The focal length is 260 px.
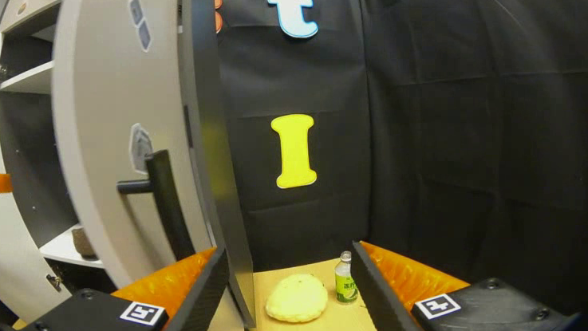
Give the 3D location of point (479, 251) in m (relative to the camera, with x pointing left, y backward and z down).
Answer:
(-0.595, -0.623, 0.338)

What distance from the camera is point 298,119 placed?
3.253ft

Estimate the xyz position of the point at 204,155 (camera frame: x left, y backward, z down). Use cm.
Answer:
(12.7, -34.8, -1.5)

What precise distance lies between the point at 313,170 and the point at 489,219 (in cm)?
70.7

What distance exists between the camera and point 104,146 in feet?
0.410

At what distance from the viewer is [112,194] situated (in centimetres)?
12.9

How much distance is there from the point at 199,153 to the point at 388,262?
0.300 meters

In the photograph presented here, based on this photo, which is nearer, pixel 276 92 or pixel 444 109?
pixel 444 109

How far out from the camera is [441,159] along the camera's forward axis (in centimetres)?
75.8

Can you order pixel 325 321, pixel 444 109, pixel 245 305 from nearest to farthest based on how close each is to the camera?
pixel 245 305
pixel 325 321
pixel 444 109

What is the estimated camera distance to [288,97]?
3.156ft

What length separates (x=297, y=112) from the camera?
3.232 feet

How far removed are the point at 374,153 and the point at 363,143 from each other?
6.9 centimetres

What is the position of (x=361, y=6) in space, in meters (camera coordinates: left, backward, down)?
(-0.329, -0.942, -0.820)

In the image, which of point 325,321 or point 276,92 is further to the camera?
point 276,92

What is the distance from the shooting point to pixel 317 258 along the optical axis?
115.2 cm

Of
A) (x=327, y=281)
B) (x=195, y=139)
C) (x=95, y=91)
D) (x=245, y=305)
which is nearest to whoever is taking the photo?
(x=95, y=91)

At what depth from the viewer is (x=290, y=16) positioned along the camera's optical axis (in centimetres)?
88.0

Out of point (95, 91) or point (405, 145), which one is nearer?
point (95, 91)

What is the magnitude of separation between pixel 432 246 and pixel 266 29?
1.162 m

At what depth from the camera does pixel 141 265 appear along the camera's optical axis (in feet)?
0.473

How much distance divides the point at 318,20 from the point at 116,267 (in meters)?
1.133

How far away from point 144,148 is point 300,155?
849 millimetres
